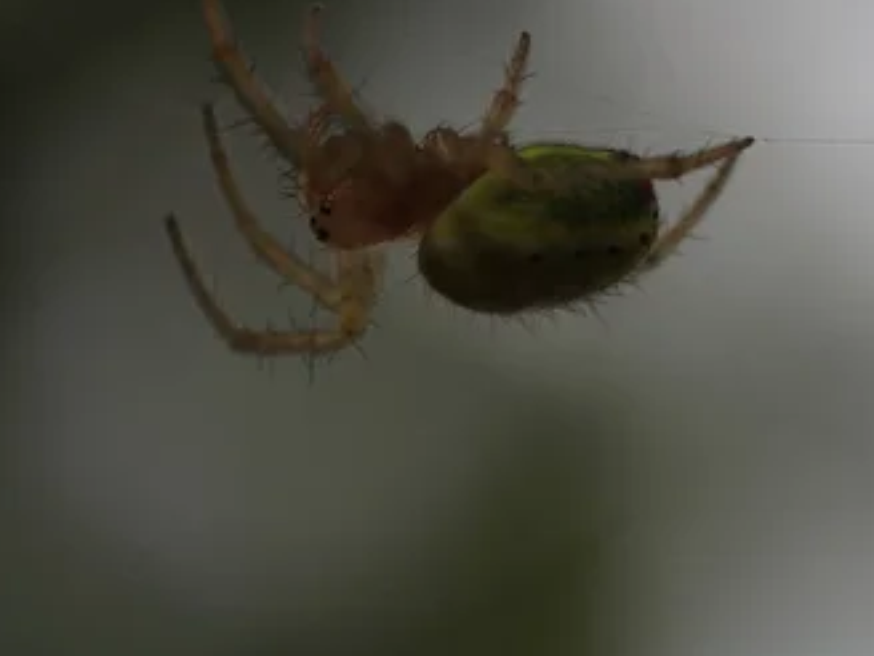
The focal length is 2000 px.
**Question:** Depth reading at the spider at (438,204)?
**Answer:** 41 millimeters

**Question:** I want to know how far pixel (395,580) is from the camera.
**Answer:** 52 millimeters

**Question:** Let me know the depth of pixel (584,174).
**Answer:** 39 millimeters

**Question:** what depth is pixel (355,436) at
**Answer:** 53 millimeters

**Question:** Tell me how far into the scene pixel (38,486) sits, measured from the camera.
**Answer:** 51 millimeters

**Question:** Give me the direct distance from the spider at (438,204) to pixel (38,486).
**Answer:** 16 millimeters

